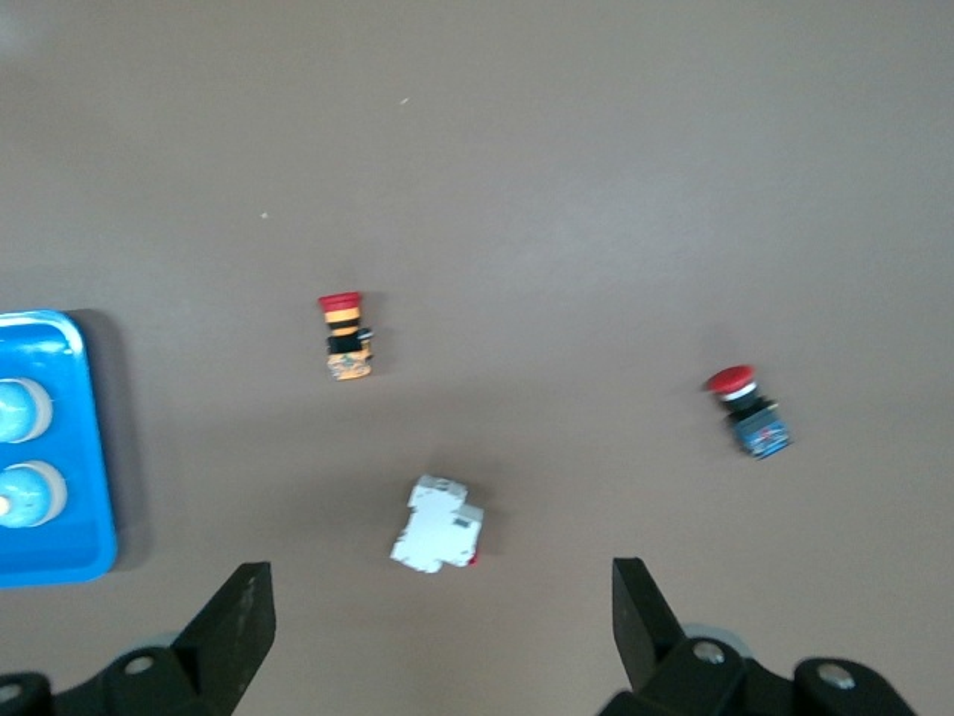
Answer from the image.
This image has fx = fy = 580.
For my lab report, what is the width of the breaker? Report lengths in meters. Tell me briefly. -> roughly 0.066 m
What's the 3D distance the bells at (18, 410) to the breaker at (437, 527)? Report lengths in meters. Tell me briefly. -> Close to 0.412 m.
Checking: how far is the bells from my camera right now? Report lengths in meters. Answer in a sentence. -> The camera is 0.541 m from the bells.
What is the distance between the camera and the breaker? Report lengths in meters. Answer in a sentence. -> The depth is 0.519 m.
